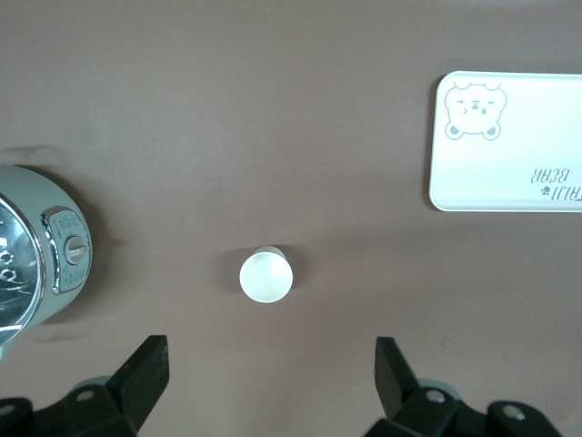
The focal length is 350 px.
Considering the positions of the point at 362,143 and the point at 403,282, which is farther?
the point at 403,282

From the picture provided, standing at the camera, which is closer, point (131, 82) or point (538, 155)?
point (131, 82)

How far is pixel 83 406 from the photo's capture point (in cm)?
10.8

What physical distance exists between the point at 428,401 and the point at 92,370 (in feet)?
2.20

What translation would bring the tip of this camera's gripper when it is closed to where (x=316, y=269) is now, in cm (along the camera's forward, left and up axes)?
(43.4, -4.9, -1.8)

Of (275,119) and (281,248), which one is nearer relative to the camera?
(275,119)

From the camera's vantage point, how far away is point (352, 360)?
630 mm

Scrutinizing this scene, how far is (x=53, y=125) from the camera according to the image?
0.54 meters

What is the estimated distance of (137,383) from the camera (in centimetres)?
12.3

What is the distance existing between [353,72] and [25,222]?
497 mm

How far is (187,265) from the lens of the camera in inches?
23.11

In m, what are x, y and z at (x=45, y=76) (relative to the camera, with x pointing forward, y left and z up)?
(0.527, 0.375, 0.221)

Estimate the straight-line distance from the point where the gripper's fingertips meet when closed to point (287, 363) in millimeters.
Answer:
498

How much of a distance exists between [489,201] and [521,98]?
0.560 feet

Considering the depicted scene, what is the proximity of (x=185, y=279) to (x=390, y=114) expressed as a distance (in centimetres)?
43.0

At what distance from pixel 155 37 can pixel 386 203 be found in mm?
441

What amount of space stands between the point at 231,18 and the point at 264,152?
203mm

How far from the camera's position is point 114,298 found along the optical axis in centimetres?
59.1

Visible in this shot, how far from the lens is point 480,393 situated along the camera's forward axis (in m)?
0.66

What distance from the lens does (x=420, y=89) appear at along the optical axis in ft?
1.83

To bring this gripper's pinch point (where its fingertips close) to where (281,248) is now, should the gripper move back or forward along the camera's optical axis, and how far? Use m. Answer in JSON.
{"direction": "forward", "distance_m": 0.426}

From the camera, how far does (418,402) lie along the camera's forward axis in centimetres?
10.9

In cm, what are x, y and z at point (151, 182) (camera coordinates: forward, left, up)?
(56.1, 22.8, 6.4)

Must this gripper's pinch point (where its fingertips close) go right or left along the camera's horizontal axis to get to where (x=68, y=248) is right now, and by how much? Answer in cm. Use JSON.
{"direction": "left", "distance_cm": 29.6}

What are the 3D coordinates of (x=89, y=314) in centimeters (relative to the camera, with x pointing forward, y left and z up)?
(59.3, 34.7, -15.6)
